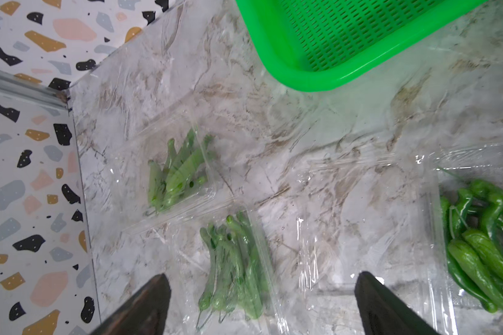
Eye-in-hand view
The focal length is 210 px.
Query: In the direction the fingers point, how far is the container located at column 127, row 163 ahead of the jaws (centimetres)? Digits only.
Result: 29.3
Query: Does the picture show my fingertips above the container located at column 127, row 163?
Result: nope
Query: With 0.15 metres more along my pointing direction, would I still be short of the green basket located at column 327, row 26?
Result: yep
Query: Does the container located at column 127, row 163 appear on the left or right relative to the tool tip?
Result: left
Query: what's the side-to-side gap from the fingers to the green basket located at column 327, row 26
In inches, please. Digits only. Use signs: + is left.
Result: -3.4
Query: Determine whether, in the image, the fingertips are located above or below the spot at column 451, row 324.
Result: above
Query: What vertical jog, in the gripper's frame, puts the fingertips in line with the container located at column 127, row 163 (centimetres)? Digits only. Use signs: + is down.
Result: 8.6
